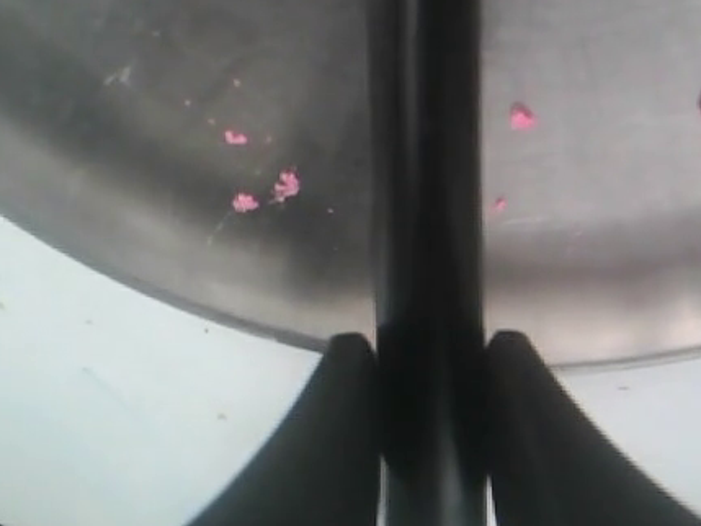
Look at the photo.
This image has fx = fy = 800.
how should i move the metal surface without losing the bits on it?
keep it level and move slowly
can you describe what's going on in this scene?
a round-edged, shiny metal surface with a few small pink bits scattered on it sits on a white surface. a dark bar runs down the middle of the view, with dark gripper-like parts on either side near the bottom.
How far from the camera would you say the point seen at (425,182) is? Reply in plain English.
The distance from the camera to the point seen at (425,182) is 117 mm.
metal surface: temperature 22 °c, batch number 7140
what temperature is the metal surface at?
22 °c
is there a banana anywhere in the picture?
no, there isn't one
